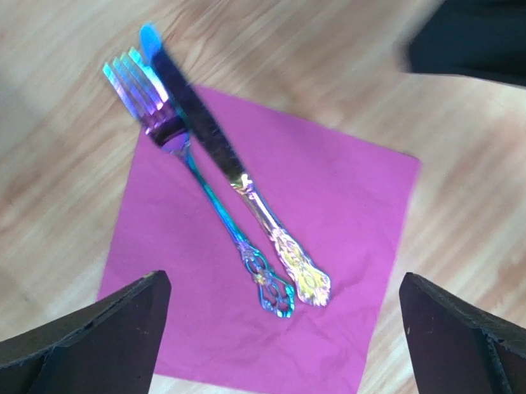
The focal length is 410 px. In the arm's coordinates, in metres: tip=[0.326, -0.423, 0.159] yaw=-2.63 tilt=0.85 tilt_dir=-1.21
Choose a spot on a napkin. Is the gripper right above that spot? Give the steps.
Napkin: at (335, 181)
Going straight down, the gripper lands at: (249, 250)
Offset right in the image ≈ 0.062 m
Offset up in the image ≈ 0.050 m
Image right, in the arm's axes = (cos(yaw), sin(yaw)) = (cos(-2.63), sin(-2.63)) = (-0.872, -0.490)
Image up, in the arm's axes = (-sin(yaw), cos(yaw)) = (0.490, -0.872)
Move = offset right · image right + offset up · image up = 0.062 · (-0.872, -0.490) + 0.050 · (0.490, -0.872) = (-0.030, -0.074) m
Target = tip + move = (0.326, -0.423) + (-0.030, -0.074) = (0.296, -0.497) m
Length of the move = √((-0.030)² + (-0.074)²) = 0.080 m
Lined up (within 0.02 m)? 0.080 ≥ 0.02, so no
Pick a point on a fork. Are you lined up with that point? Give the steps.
Fork: at (135, 81)
Going straight down, the gripper lands at: (249, 250)
Offset right in the image ≈ -0.078 m
Offset up in the image ≈ 0.113 m
Image right, in the arm's axes = (cos(yaw), sin(yaw)) = (cos(-2.63), sin(-2.63)) = (-0.872, -0.490)
Image up, in the arm's axes = (-sin(yaw), cos(yaw)) = (0.490, -0.872)
Move = offset right · image right + offset up · image up = -0.078 · (-0.872, -0.490) + 0.113 · (0.490, -0.872) = (0.123, -0.060) m
Target = tip + move = (0.326, -0.423) + (0.123, -0.060) = (0.449, -0.483) m
Length of the move = √(0.123² + (-0.060)²) = 0.137 m
Lined up (within 0.02 m)? 0.137 ≥ 0.02, so no
